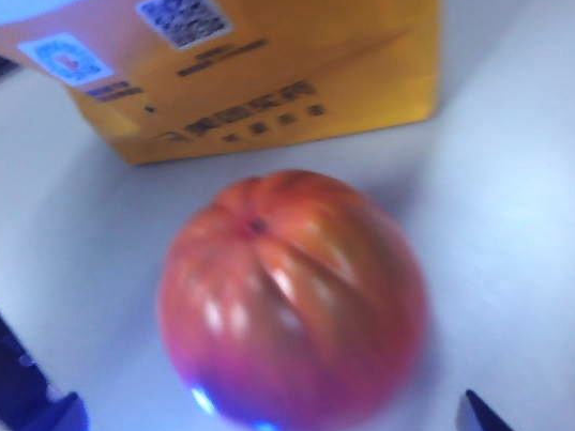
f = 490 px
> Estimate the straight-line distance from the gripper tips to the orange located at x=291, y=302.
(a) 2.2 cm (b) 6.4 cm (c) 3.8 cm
a
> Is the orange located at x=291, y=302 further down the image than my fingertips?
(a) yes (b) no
b
